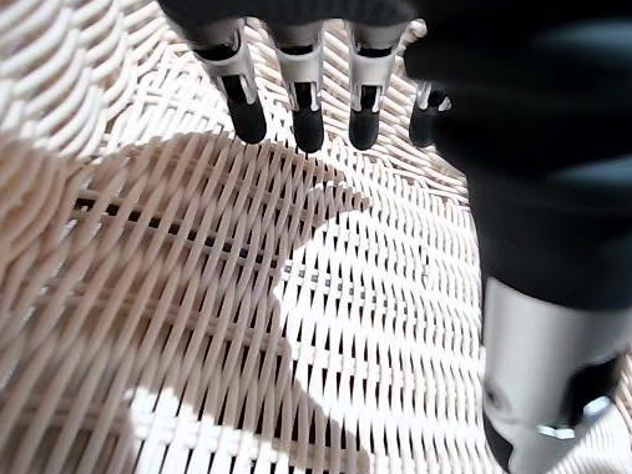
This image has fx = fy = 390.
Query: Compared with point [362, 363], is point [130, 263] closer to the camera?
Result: yep
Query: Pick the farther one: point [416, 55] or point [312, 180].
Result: point [312, 180]
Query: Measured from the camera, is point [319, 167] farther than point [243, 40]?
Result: yep
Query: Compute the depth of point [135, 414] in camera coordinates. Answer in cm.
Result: about 9.9 cm
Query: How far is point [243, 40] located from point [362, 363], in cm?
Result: about 11.7 cm
